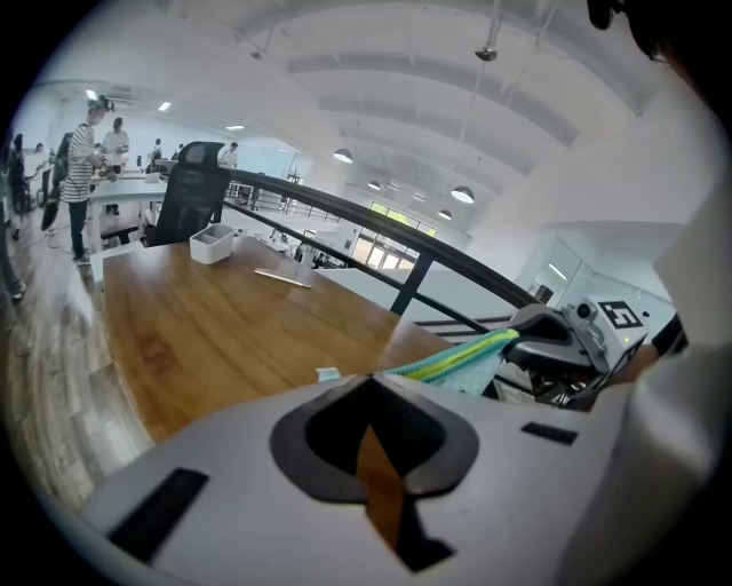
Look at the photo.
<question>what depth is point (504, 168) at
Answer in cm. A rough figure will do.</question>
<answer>280 cm</answer>
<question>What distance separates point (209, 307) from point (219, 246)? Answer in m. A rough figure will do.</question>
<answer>0.24 m</answer>
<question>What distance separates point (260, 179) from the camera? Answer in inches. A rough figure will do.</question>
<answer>29 in</answer>
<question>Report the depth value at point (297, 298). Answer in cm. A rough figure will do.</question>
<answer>45 cm</answer>
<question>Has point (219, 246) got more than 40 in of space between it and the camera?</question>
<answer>nope</answer>
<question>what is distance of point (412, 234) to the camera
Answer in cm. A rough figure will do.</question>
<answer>60 cm</answer>
